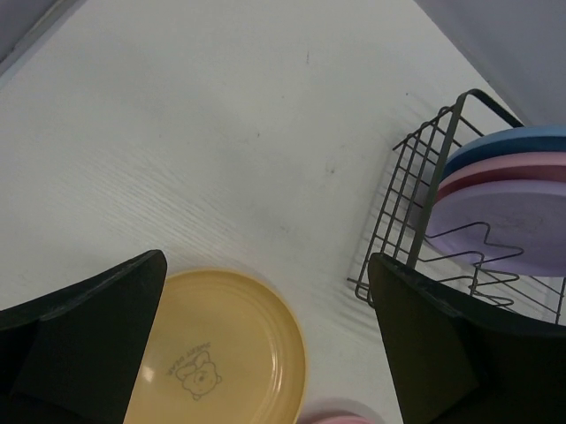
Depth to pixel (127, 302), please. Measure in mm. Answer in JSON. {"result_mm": 113}
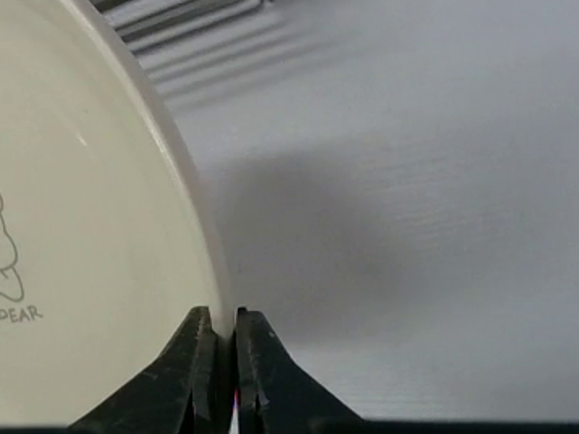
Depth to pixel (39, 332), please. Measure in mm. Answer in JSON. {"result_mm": 182}
